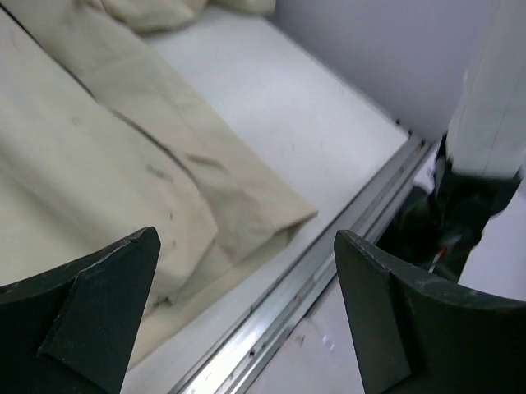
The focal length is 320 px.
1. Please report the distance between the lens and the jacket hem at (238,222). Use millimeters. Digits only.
336
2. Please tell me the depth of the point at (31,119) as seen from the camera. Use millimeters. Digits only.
264
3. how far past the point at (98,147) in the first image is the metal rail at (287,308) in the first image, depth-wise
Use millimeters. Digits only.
49
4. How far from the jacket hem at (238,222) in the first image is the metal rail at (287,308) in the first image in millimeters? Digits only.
102
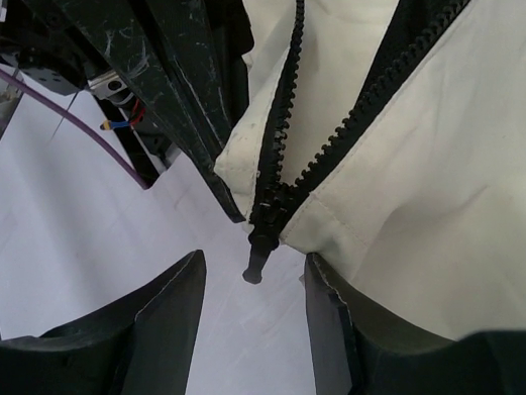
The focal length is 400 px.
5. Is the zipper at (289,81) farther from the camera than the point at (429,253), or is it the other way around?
point at (429,253)
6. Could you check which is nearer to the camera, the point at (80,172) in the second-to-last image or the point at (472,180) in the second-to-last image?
point at (80,172) in the second-to-last image
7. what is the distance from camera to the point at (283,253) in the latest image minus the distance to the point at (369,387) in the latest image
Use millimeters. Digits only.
243
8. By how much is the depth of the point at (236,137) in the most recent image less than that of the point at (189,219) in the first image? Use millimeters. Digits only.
151
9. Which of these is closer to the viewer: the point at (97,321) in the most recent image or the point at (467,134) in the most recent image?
point at (97,321) in the most recent image
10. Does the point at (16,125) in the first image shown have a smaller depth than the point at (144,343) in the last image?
nope
